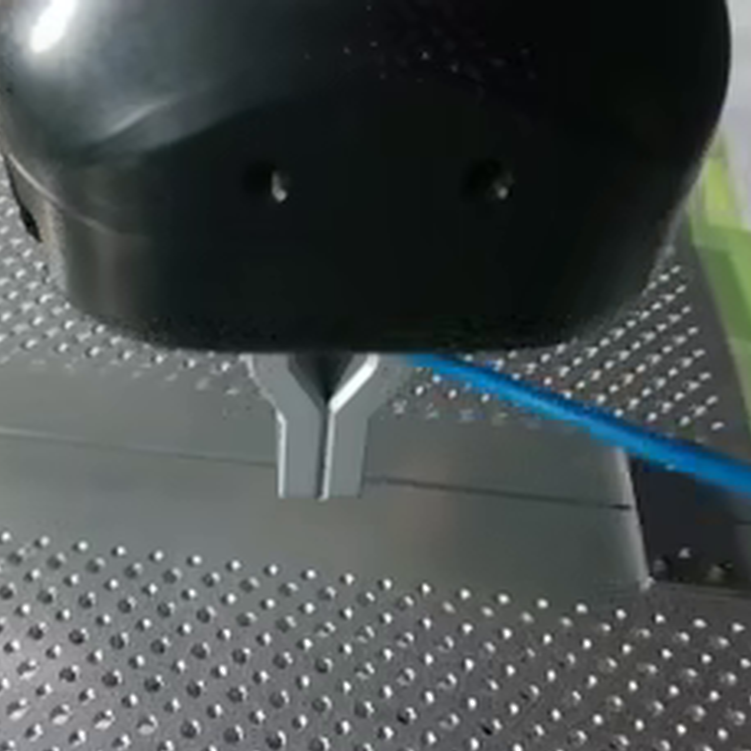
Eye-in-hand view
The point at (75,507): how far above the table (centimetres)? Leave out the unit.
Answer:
0.0
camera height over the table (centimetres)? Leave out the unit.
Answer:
44.1
